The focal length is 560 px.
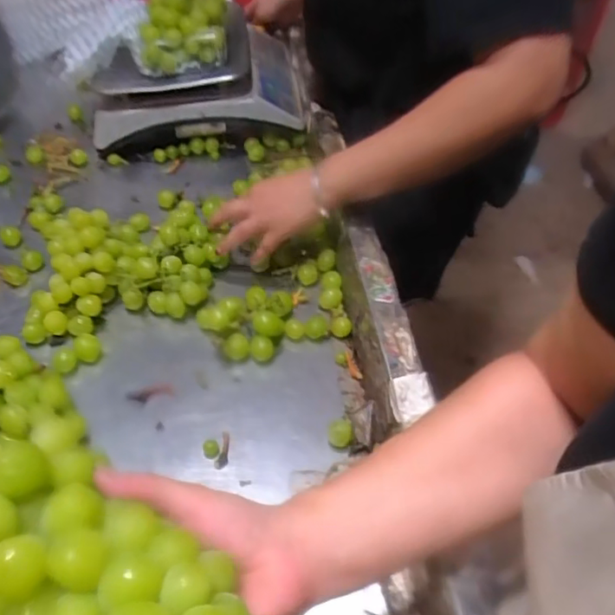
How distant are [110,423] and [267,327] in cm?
18.6

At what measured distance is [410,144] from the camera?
56.9cm

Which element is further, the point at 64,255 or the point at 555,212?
the point at 555,212

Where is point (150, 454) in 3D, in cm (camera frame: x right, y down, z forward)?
(-15.0, 14.0, 51.9)

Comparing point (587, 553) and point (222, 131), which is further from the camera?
point (222, 131)

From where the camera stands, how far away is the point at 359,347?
1.937 ft

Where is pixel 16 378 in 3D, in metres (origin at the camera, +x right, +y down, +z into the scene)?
(-0.268, 0.066, 0.495)

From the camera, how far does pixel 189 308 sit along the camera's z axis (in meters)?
0.645

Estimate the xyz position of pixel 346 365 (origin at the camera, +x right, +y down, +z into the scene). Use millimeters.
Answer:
(40, 62, 597)

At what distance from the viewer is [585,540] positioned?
186 mm

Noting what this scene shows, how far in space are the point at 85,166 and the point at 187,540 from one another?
72.5 cm

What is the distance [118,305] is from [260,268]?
0.571 feet

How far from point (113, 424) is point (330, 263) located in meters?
0.324

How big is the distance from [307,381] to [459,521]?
0.290 metres

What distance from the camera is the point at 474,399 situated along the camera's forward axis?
346 mm

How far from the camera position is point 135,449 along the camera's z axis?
0.519 meters

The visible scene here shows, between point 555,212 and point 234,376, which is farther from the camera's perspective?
point 555,212

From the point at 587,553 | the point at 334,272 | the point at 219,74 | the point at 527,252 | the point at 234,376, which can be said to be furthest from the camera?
the point at 527,252

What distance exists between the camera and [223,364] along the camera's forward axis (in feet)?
1.962

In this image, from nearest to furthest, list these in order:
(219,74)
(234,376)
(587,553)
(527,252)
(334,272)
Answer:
(587,553) → (234,376) → (334,272) → (219,74) → (527,252)

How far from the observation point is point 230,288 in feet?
2.240

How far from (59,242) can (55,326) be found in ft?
0.325

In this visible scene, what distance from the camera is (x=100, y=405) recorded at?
22.02 inches
